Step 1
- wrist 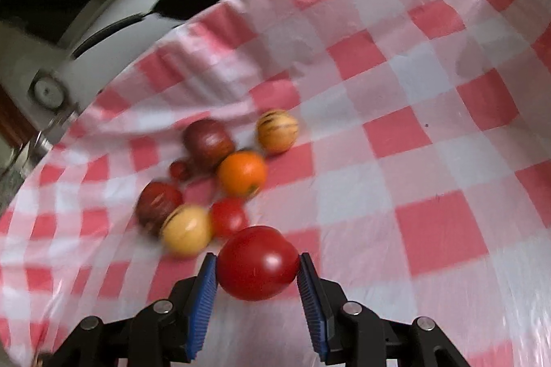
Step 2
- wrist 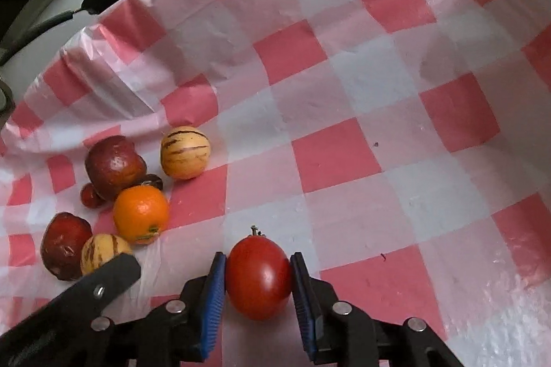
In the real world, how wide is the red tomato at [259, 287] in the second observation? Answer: 3.5 centimetres.
